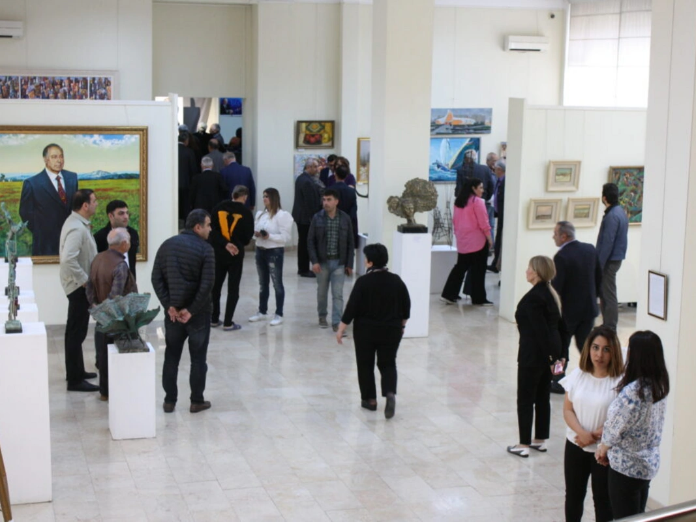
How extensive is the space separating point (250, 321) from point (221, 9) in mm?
8610

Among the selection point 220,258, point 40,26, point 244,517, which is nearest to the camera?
point 244,517

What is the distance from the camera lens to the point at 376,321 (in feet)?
26.9

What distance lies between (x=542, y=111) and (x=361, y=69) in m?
6.28

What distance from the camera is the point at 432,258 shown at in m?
14.2

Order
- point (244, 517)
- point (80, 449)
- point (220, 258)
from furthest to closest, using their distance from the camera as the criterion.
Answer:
1. point (220, 258)
2. point (80, 449)
3. point (244, 517)

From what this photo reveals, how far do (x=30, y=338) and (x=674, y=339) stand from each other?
4.26m

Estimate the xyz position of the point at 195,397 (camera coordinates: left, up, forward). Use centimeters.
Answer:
(134, -119, 847)

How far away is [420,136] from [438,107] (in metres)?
7.45

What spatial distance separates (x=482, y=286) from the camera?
523 inches

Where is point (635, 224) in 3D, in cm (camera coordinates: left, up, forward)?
(-385, 48, 1292)

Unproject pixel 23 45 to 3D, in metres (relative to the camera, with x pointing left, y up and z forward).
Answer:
(5.55, 3.68, 16.49)

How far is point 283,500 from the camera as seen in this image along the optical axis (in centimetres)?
665

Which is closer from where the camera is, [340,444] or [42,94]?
[340,444]

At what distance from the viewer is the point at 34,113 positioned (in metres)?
11.0

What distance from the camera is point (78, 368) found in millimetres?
8964

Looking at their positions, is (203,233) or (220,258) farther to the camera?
(220,258)

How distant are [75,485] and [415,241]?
5237mm

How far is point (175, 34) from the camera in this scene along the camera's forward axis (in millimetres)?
18379

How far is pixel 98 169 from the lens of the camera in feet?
36.9

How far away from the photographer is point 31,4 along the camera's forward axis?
647 inches

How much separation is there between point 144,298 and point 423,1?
554 cm

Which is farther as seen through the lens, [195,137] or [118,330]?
[195,137]
